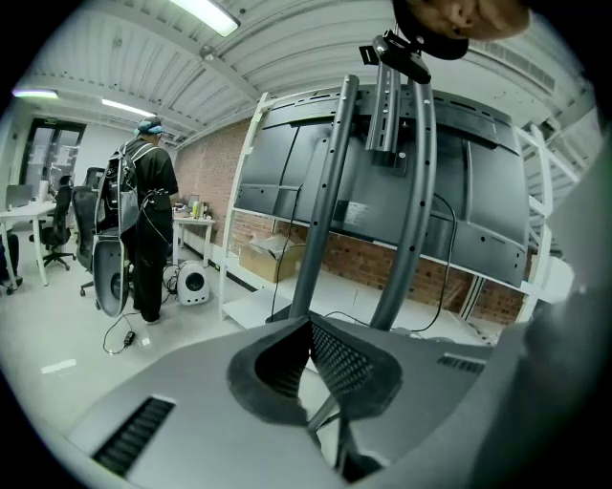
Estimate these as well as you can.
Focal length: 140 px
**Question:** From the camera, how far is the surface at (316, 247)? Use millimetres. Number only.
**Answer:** 334

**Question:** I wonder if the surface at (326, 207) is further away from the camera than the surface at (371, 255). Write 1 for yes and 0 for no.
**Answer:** 0

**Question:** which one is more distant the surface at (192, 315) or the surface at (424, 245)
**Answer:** surface at (192, 315)

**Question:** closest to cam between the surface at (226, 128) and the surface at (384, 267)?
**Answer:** surface at (384, 267)

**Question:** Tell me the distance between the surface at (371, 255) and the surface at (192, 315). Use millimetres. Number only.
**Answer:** 1698

